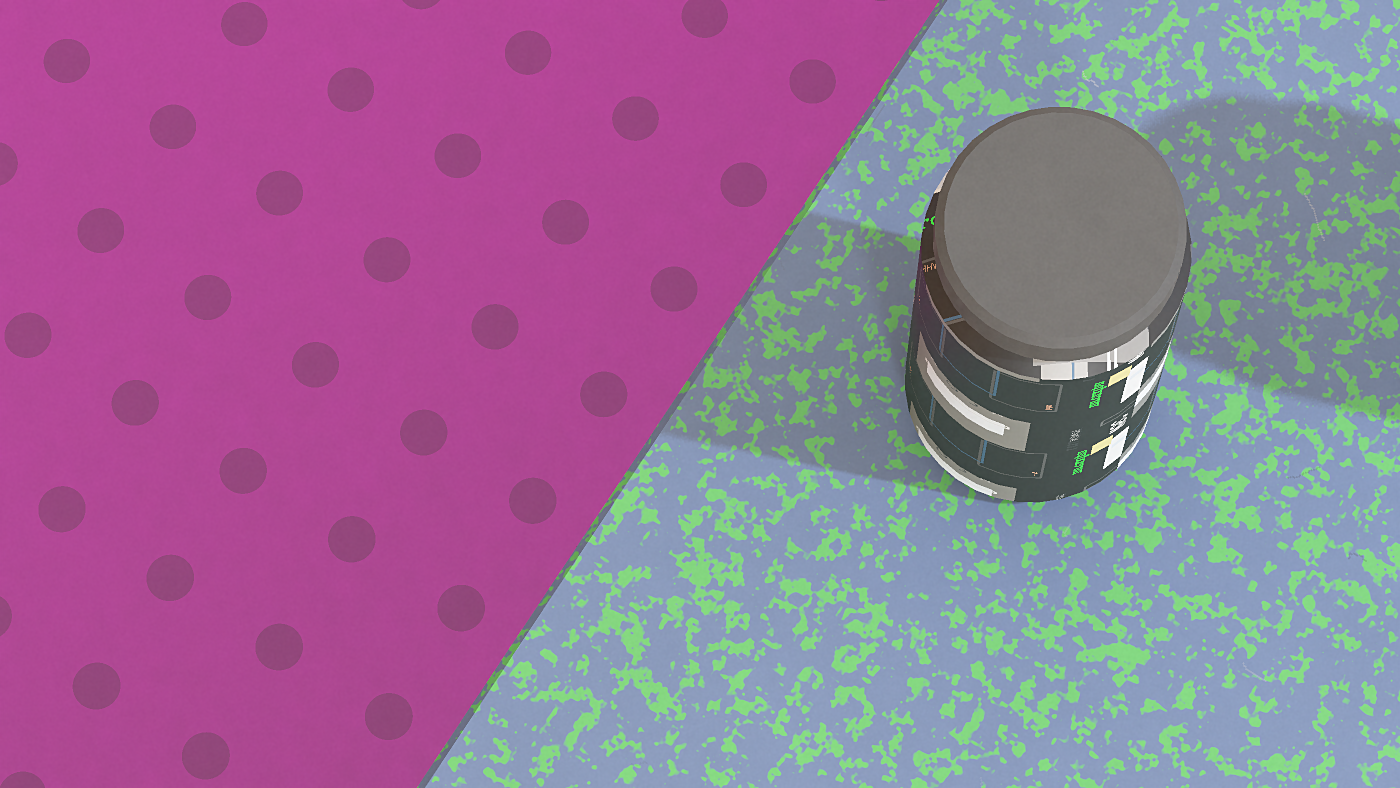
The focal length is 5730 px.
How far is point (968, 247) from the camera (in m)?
1.281
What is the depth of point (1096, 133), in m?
1.288
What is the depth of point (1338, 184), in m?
1.433
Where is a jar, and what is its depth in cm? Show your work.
Position in the image: (1045, 303)
Edges: (916, 280), (1174, 328)
Size in pixels = √((1174 − 916)² + (328 − 280)²) = 262 px
Physical size ≈ 6.0 cm
Depth = focal length × physical size / size in pixels = 5730 × 6.0 / 262 = 131.2 cm
